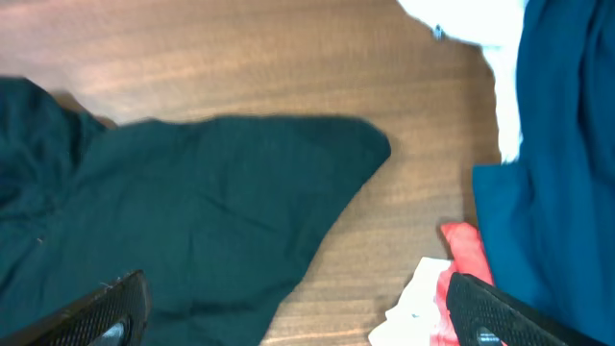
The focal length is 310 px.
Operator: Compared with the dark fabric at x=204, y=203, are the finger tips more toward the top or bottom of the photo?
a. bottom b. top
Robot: a
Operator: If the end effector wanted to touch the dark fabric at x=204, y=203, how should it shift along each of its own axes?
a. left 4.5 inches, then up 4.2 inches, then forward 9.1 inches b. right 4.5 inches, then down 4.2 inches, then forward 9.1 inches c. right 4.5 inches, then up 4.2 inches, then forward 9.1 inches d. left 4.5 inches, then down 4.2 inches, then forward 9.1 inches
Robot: d
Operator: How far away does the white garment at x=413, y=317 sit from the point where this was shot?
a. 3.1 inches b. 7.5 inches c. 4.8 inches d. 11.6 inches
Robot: d
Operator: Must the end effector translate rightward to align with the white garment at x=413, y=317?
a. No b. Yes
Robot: b
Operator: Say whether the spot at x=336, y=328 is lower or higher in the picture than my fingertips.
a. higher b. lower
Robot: b
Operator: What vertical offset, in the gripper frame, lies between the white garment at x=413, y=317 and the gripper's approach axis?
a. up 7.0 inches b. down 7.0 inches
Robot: b
